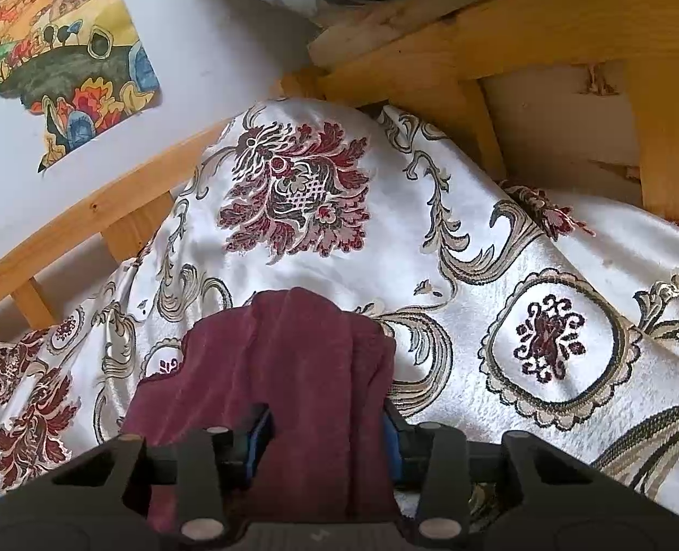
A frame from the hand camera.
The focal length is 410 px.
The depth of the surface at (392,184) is 0.345 metres.
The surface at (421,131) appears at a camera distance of 0.323 metres.
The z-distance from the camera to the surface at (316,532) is 0.051 metres.
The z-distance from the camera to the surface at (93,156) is 0.539 metres.
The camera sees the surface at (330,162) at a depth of 0.364 metres.
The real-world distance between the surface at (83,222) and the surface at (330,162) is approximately 0.382 metres.
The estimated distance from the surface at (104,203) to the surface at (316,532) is 0.578 metres.
